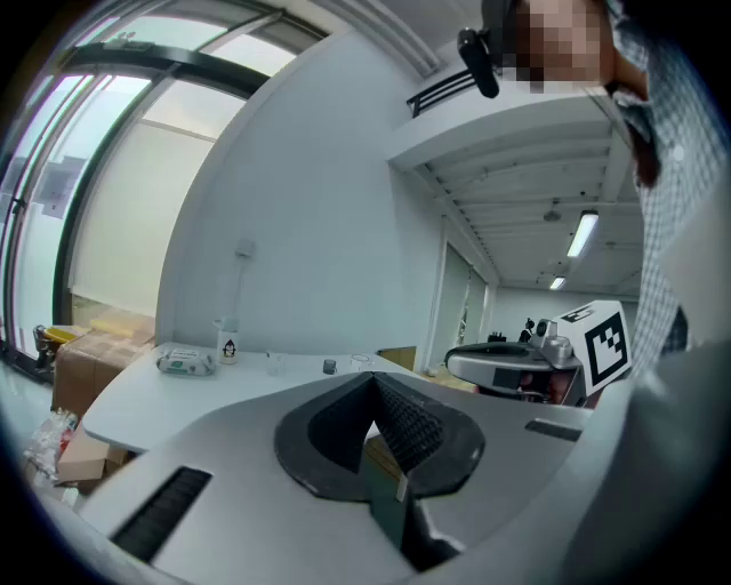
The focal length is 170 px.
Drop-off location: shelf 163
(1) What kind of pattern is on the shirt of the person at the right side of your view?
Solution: A checked pattern
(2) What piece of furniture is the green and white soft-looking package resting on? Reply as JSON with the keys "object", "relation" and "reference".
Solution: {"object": "green and white package", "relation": "on", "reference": "white table"}
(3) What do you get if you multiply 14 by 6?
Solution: 84
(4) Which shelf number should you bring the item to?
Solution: Shelf 163
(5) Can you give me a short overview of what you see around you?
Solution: I see a bright room with white walls, tall windows on the left and a white table with a few small items on it. My gripper is in the foreground, and a person stands on the right near another device with a black and white marker. Cardboard boxes sit on the left side.
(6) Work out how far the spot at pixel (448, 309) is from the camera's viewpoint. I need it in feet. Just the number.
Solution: 9.0
